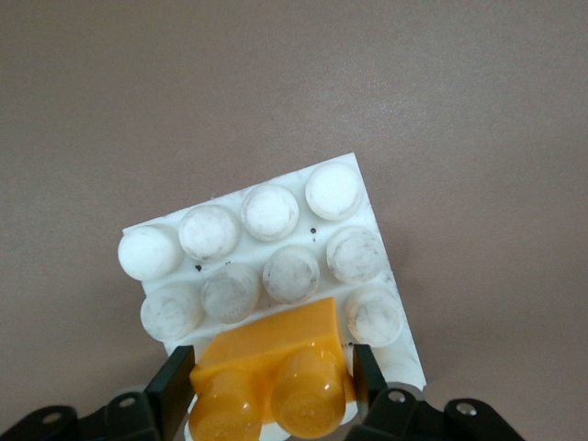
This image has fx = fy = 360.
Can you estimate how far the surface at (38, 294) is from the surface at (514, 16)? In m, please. About 0.28 m apart.
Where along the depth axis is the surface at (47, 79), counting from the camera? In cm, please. 18 cm or so.
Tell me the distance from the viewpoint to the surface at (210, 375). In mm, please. Its depth is about 135 mm.
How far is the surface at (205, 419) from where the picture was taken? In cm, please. Maybe 12 cm.
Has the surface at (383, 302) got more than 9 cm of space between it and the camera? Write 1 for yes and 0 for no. 1
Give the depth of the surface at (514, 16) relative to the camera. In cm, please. 17 cm, roughly.
